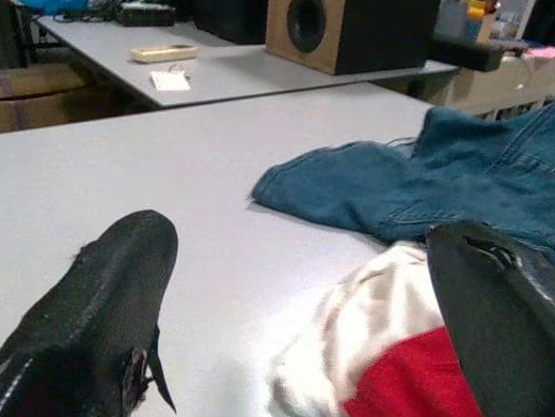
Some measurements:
depth order the surface at (83, 275) vs the surface at (10, 107) - farther ... surface at (10, 107)
white cloth pixel ... (368, 343)
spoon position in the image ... not found
